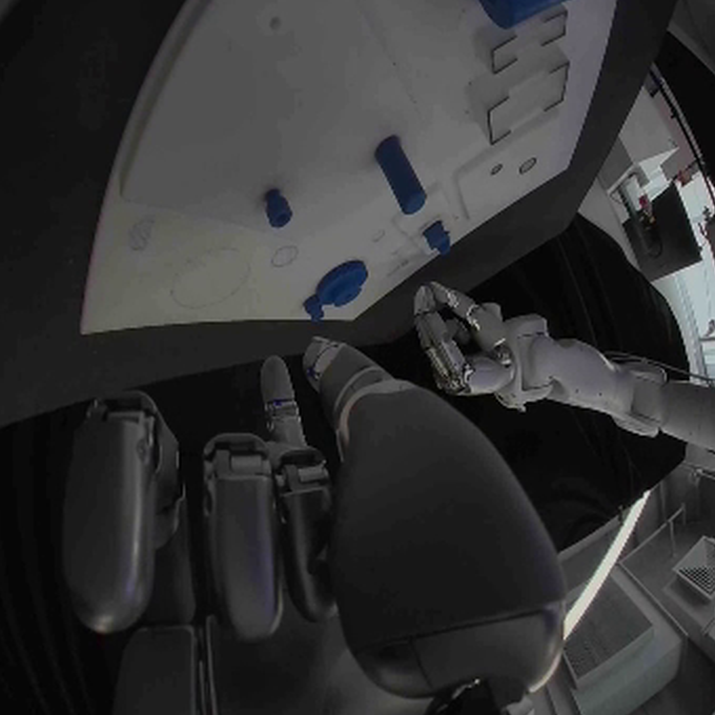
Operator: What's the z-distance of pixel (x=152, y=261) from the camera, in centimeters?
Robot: 14.6 centimeters
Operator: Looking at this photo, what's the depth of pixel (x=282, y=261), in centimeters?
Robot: 23.5 centimeters
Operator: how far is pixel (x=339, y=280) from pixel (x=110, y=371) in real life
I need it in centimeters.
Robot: 23.7 centimeters
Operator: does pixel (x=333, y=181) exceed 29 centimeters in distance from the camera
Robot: no
